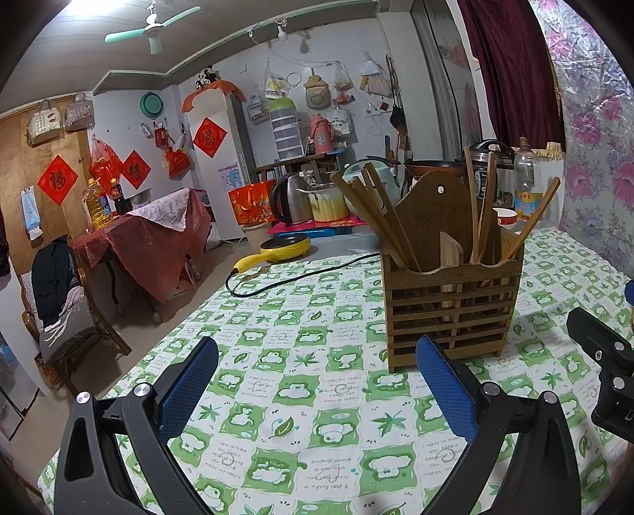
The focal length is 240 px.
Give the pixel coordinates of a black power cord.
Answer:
[293, 279]

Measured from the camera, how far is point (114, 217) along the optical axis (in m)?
1.075

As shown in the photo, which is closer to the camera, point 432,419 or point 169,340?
point 432,419

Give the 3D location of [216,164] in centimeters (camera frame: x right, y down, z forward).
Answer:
(-104.4, -108.2, 217.7)

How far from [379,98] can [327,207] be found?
1741 mm

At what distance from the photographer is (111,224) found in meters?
0.998

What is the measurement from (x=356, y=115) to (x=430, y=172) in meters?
2.283

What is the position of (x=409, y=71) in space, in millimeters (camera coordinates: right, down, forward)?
(810, -1769, 1516)

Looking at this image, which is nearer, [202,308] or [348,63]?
[202,308]

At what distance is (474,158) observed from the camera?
0.729m

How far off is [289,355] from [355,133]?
2348 millimetres

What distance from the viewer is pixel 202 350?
0.087 meters

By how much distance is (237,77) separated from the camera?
6.370 ft

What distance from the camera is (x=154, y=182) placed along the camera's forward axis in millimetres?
2159

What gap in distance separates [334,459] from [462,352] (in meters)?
0.168

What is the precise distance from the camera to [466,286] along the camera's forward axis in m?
0.195

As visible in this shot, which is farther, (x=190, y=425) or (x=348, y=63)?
(x=348, y=63)

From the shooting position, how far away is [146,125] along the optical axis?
189.3 centimetres
